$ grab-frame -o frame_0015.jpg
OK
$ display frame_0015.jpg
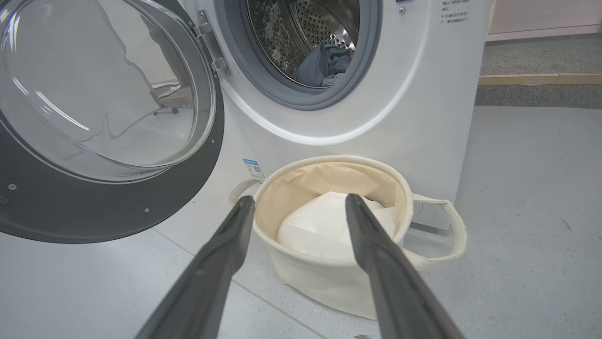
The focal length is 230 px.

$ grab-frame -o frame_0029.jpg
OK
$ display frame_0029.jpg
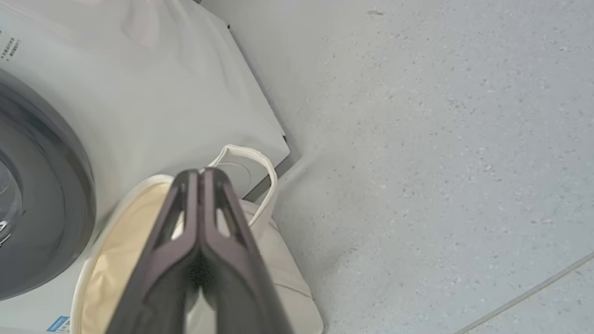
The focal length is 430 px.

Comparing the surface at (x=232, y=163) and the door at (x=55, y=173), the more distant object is the surface at (x=232, y=163).
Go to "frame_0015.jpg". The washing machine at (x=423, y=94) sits 35.9 centimetres from the camera.
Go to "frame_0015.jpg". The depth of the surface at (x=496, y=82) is 83.2 centimetres.
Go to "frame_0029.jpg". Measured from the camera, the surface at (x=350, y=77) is 71.0 centimetres away.
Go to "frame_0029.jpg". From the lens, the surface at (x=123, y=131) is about 53.7 centimetres away.
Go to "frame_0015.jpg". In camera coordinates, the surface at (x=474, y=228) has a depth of 53.7 centimetres.
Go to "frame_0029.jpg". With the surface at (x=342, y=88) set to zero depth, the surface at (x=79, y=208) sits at -16.5 centimetres.
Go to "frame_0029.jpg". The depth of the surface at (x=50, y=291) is 72.7 centimetres.
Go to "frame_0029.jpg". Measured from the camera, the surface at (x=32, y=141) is 45.1 centimetres away.
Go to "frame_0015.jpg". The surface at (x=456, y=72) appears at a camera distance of 31.6 centimetres.
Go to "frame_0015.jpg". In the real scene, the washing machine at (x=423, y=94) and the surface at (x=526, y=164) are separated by 53.9 centimetres, point to point.
